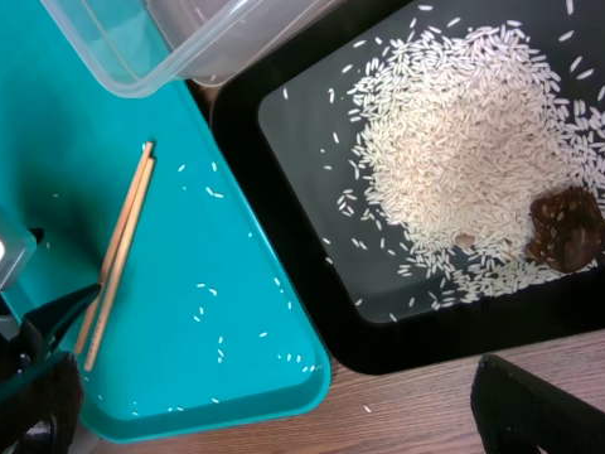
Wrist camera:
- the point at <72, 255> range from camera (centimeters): 34.9
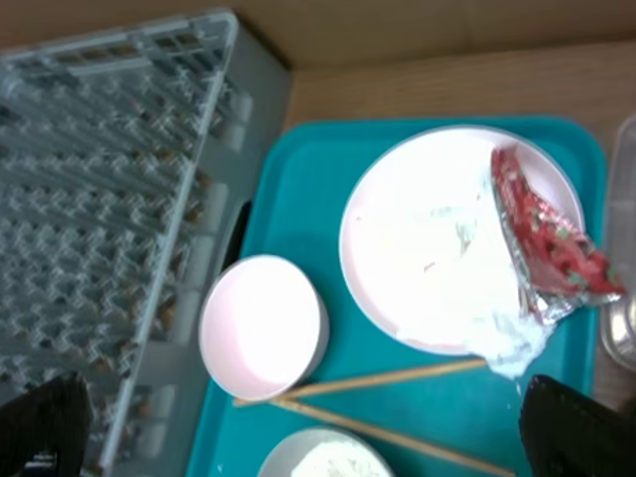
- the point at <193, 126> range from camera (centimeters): 52.7
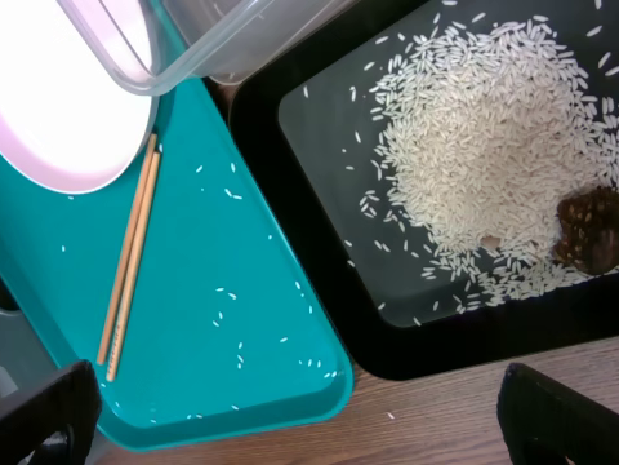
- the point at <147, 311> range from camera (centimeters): 35.0
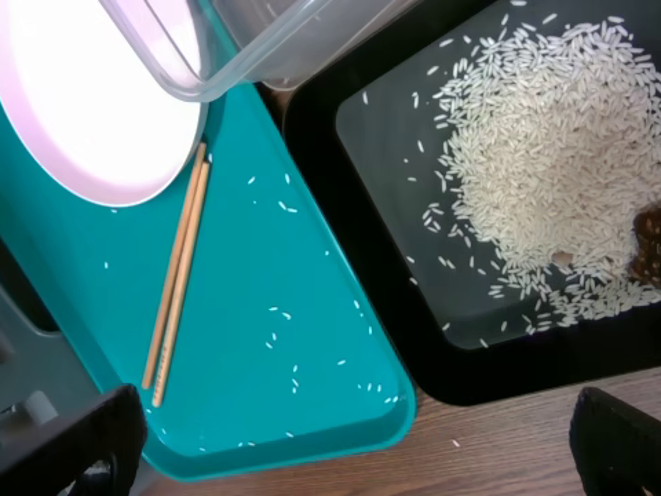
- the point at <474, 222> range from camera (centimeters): 23.8
